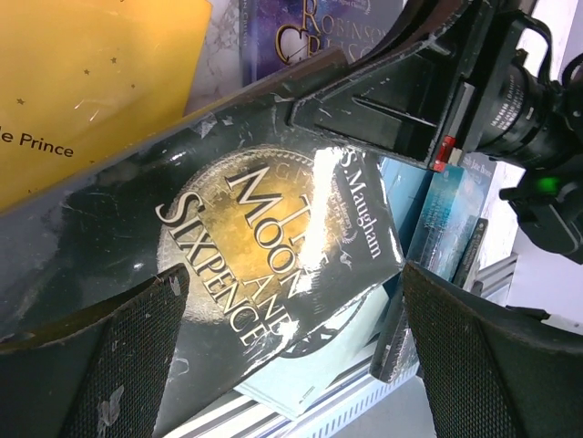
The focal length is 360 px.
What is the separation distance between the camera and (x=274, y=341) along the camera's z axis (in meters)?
0.23

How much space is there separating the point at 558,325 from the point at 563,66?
0.52m

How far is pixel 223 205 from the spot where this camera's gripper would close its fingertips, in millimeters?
55

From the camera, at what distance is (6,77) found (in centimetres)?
14.8

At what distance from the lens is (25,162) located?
0.16m

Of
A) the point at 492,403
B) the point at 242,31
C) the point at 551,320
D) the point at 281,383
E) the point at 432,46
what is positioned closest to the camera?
the point at 492,403

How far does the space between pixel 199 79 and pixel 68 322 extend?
172 mm

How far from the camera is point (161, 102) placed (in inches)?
7.58

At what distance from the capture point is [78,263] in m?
0.15

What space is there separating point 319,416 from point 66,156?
37.0cm

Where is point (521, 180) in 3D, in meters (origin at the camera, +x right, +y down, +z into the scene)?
(0.169, -0.030, 0.266)

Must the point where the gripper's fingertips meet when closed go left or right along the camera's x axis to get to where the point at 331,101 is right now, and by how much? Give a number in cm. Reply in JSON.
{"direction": "right", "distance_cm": 1.9}

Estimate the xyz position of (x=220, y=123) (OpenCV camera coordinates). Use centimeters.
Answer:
(-3.7, -4.6, 17.1)

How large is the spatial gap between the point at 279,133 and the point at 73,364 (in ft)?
0.47

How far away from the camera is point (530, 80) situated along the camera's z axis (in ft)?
0.69

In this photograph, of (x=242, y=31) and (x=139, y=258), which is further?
(x=242, y=31)

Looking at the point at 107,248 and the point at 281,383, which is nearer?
the point at 107,248

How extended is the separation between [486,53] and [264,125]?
123 mm

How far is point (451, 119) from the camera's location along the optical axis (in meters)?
0.19

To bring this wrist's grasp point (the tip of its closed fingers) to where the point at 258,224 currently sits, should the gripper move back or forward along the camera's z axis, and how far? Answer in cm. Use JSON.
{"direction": "forward", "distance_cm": 4.6}

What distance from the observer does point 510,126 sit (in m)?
0.22

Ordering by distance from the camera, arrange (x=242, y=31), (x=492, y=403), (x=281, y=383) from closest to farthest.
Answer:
(x=492, y=403) < (x=242, y=31) < (x=281, y=383)

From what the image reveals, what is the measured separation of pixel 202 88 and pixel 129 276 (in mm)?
121

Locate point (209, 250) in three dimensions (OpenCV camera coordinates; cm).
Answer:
(-4.5, 1.6, 18.5)

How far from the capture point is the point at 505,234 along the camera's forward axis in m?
0.69

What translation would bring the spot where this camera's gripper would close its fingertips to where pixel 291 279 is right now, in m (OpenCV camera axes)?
(-0.002, 0.017, 0.068)
